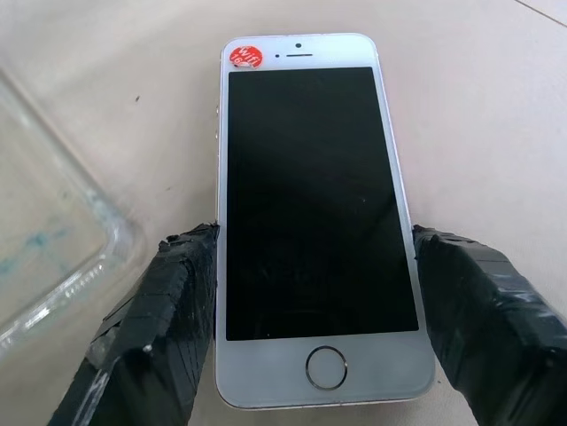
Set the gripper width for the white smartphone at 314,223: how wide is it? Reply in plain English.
The width across the white smartphone at 314,223 works out to 5 centimetres.
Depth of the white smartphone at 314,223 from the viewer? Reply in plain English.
The white smartphone at 314,223 has a depth from the camera of 10 centimetres.
